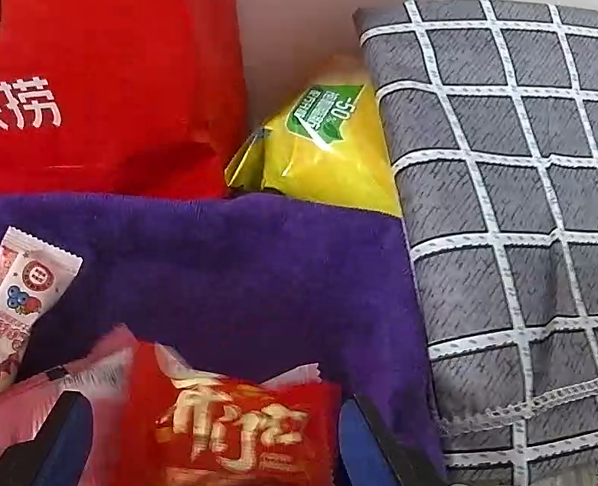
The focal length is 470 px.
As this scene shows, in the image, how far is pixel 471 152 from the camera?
0.648 feet

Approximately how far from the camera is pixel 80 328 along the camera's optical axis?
0.200 metres

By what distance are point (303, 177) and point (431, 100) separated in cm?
7.1

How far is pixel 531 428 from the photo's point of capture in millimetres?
148

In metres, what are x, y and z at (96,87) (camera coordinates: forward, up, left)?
(0.174, 0.066, 0.080)

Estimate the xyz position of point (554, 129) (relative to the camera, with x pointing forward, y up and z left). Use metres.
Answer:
(0.210, 0.058, -0.131)

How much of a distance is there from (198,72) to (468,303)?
0.450 feet

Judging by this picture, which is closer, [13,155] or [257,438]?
[257,438]

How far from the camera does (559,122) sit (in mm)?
211

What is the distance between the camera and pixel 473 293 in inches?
6.70

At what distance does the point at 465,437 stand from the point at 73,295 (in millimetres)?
185

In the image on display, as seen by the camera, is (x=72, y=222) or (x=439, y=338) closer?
(x=439, y=338)

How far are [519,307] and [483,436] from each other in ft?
0.166

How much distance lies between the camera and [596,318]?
17.3 cm

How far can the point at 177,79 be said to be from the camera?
0.583ft

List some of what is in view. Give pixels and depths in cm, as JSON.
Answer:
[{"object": "purple towel", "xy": [223, 265], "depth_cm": 21.3}, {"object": "yellow bag", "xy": [322, 143], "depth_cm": 22.0}, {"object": "red snack packet", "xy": [238, 441], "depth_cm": 12.6}, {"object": "long pink-white stick packet", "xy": [8, 342], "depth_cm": 17.0}, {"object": "folded grey checked cloth", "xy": [590, 235], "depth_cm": 19.1}]

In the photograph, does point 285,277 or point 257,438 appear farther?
point 285,277

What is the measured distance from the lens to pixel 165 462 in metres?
0.120
